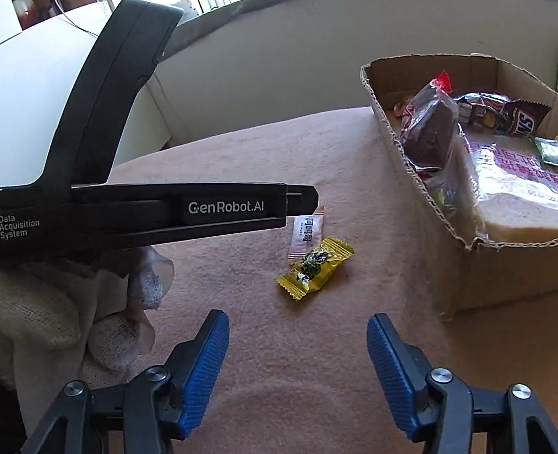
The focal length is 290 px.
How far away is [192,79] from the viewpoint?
2.327 ft

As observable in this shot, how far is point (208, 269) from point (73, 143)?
14.9cm

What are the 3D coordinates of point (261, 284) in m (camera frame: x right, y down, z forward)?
(-0.012, 0.037, 0.186)

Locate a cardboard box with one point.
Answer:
[544,261]

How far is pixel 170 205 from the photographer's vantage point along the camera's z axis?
9.0cm

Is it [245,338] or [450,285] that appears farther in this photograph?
[245,338]

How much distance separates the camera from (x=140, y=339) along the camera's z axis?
0.411ft

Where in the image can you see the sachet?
[306,236]

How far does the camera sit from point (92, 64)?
7.6 centimetres

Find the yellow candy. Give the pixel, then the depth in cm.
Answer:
(315,269), 16.8 cm

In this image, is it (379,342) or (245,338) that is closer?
(379,342)

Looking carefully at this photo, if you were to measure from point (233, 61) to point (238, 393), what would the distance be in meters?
0.740

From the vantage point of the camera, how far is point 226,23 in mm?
586

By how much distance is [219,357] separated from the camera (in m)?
0.106

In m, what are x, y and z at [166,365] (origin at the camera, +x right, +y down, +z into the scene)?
(-0.037, 0.044, 0.082)

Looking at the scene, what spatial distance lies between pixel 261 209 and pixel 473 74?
0.304 m

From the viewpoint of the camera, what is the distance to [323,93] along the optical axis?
0.684 meters

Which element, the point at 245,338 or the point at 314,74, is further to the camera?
the point at 314,74

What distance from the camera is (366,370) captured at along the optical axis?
0.406ft

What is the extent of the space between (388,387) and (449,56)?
0.321m
